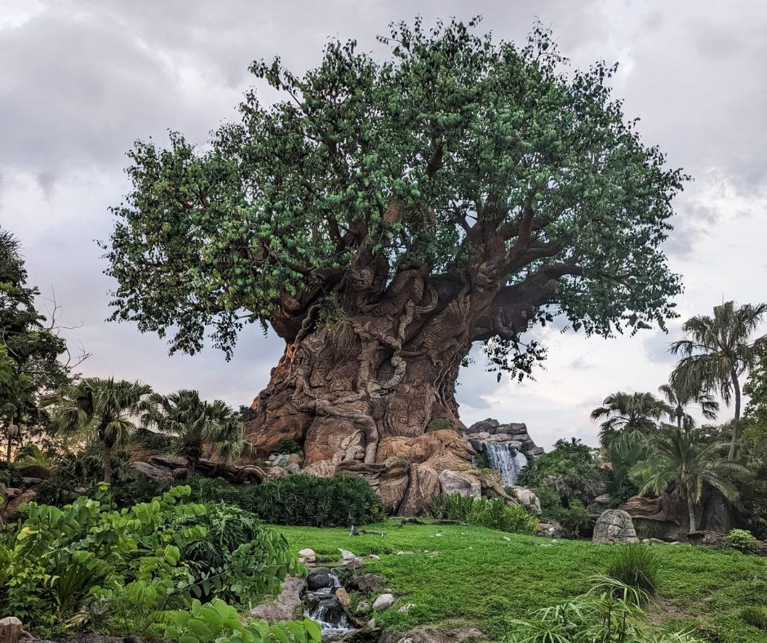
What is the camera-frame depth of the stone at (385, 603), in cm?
797.3
